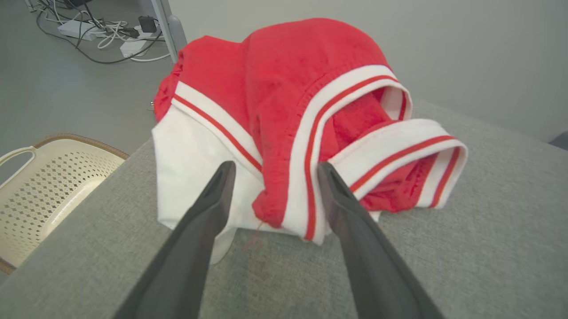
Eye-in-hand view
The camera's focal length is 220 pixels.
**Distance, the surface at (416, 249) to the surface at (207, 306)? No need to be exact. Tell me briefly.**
The distance is about 5 in.

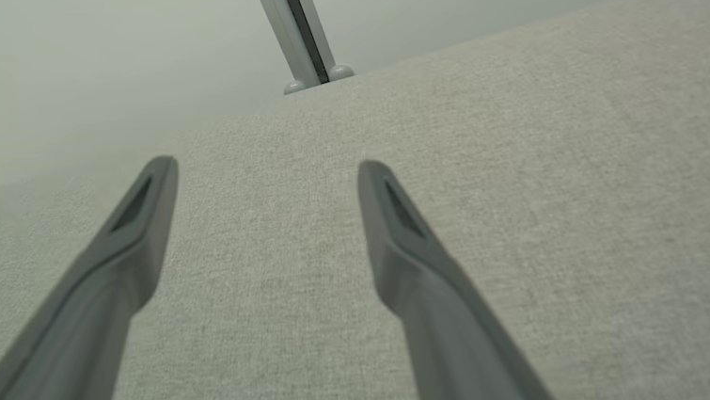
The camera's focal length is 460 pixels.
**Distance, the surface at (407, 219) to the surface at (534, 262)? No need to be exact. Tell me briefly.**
The distance is about 6 in.

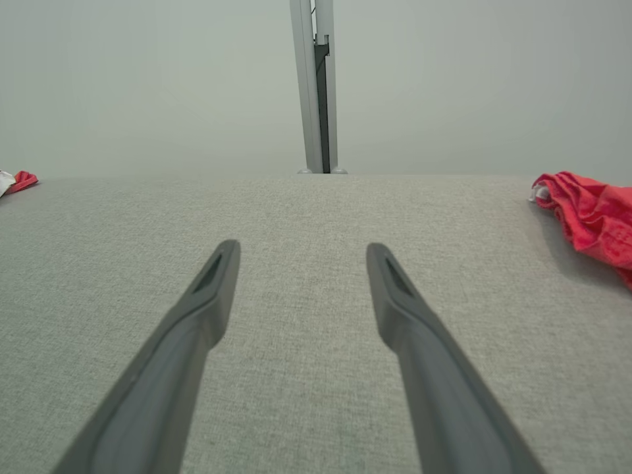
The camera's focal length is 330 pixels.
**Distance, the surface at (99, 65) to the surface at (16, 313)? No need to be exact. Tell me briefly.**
The distance is about 26 in.

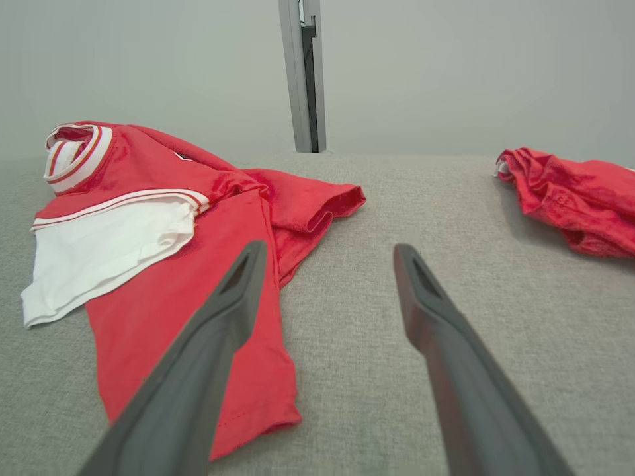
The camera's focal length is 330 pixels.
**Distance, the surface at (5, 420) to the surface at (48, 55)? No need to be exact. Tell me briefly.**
The distance is about 33 in.

